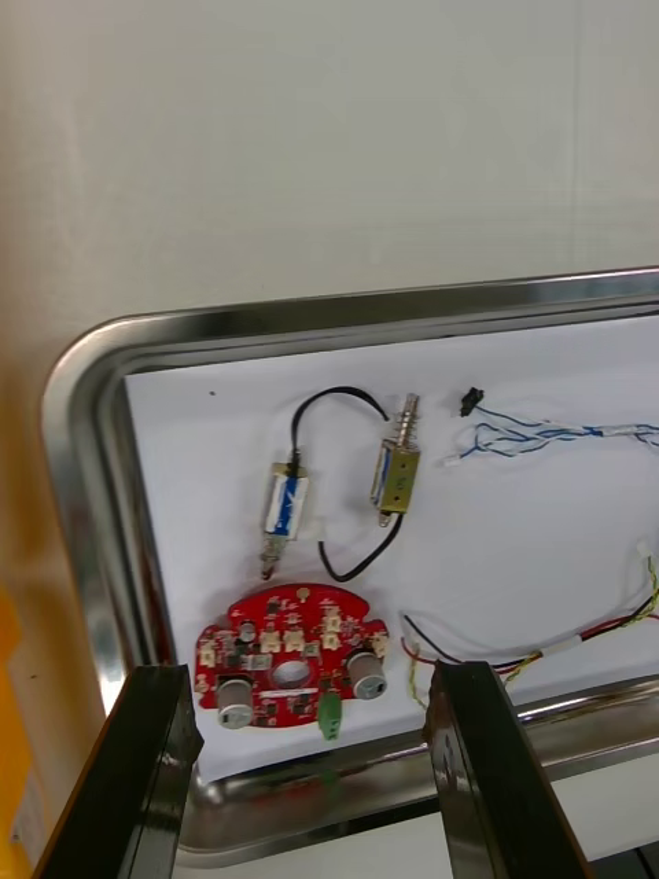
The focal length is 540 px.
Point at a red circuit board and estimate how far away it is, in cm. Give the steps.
Location: (316, 626)
Edge pixels: (197, 655), (383, 655)
Size in the image = 383 - 197 = 186 px
Real size ≈ 8.8 cm
Depth = focal length × real size / size in the image = 540 × 8.8 / 186 = 25.5 cm
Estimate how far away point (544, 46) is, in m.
0.222
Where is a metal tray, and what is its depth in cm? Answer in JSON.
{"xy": [88, 431], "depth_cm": 20.3}
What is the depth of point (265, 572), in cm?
24.2
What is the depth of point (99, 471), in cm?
20.8
